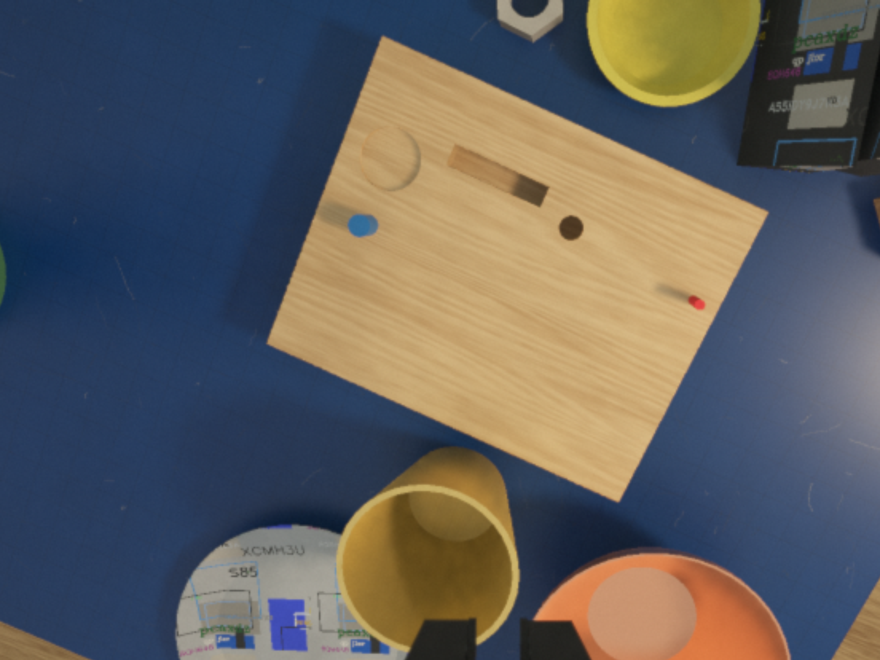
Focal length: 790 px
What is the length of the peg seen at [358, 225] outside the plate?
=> about 0.02 m
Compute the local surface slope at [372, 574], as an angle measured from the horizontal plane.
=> about 83°
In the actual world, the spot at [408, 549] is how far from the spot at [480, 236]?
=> about 0.18 m
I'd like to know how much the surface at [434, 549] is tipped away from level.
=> about 83°
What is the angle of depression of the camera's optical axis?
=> about 78°
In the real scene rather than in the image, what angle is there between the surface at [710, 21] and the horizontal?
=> about 0°
